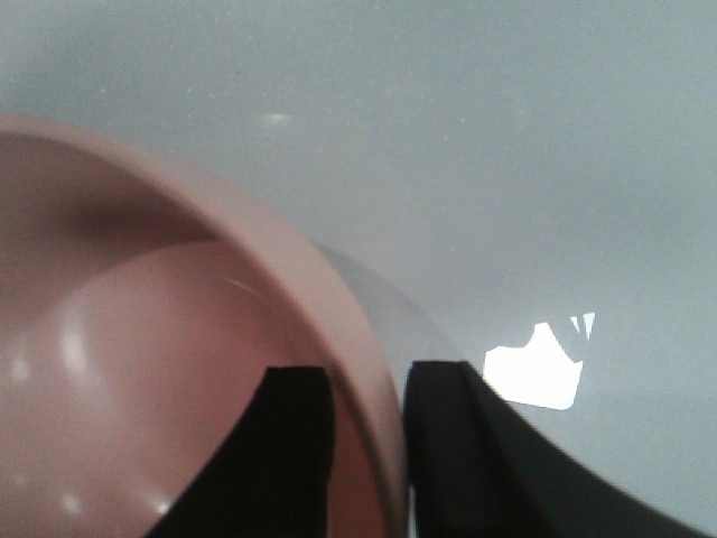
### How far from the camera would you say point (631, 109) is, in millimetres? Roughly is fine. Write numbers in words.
One hundred thirty-four millimetres

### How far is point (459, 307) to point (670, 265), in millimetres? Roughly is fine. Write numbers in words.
Fifty-five millimetres

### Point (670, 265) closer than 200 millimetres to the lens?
Yep

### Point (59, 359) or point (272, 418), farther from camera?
Point (59, 359)

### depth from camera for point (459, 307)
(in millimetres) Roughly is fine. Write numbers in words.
One hundred fifty-five millimetres

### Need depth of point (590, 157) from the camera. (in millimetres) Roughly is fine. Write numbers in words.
One hundred thirty-nine millimetres

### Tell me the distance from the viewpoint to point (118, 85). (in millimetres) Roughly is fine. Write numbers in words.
One hundred fifty-four millimetres

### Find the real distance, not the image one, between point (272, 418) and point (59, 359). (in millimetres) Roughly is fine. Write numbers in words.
Ninety-nine millimetres

